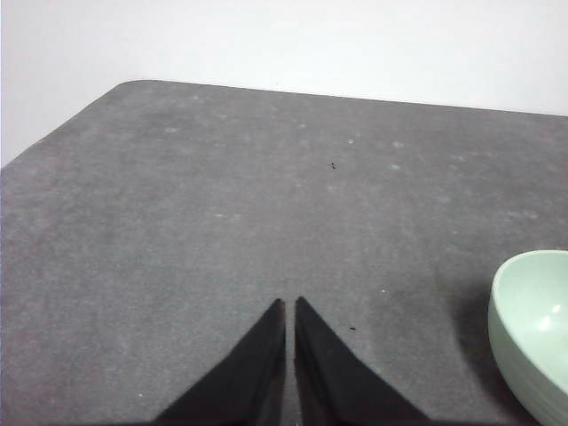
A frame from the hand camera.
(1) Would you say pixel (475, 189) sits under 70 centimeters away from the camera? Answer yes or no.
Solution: yes
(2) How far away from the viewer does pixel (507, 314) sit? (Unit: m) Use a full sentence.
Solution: From where the picture was taken, pixel (507, 314) is about 0.256 meters away.
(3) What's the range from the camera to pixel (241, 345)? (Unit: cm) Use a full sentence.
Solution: From the lens, pixel (241, 345) is about 9.3 centimeters away.
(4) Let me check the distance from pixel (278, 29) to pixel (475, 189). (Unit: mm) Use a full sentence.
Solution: The distance separating pixel (278, 29) and pixel (475, 189) is roughly 411 millimeters.
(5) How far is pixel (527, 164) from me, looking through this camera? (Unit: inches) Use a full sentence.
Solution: The depth of pixel (527, 164) is 21.0 inches.
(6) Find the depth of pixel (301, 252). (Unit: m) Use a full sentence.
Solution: The distance between the lens and pixel (301, 252) is 0.337 meters.
